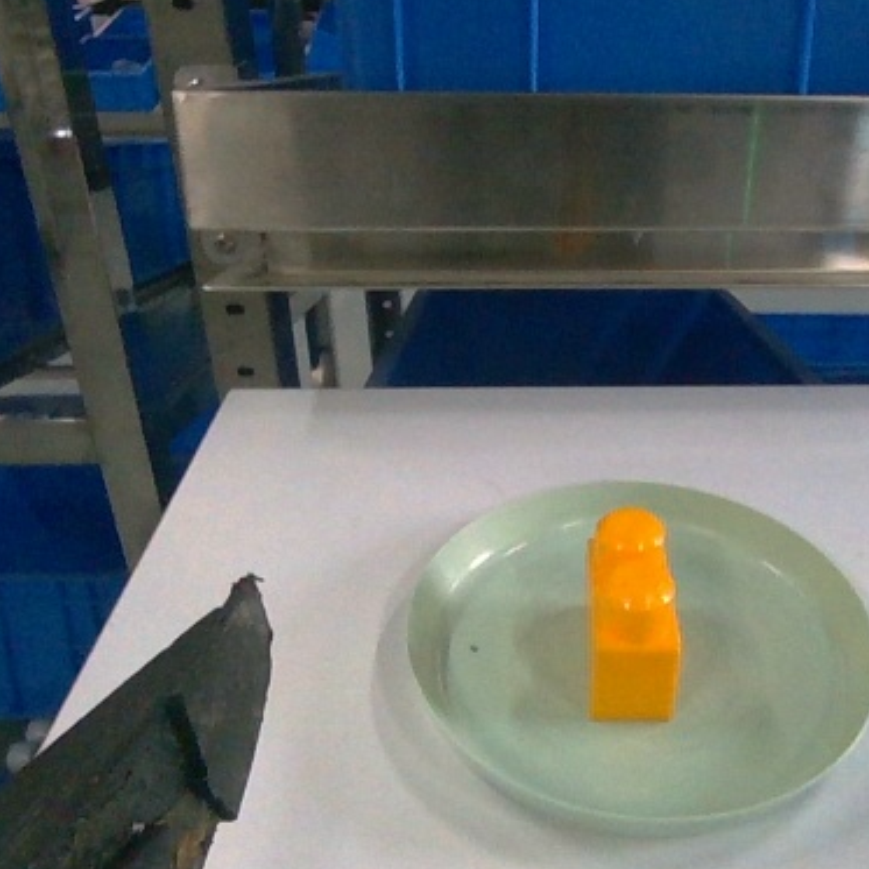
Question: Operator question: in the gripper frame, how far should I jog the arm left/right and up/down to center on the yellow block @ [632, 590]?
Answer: 1.8 centimetres to the right, then 14.2 centimetres down.

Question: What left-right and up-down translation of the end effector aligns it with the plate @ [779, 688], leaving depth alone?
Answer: 7.6 centimetres to the right, then 19.6 centimetres down.

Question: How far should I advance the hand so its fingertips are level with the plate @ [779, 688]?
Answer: 18.2 centimetres.

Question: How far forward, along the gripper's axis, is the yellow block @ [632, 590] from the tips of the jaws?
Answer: 17.5 centimetres.

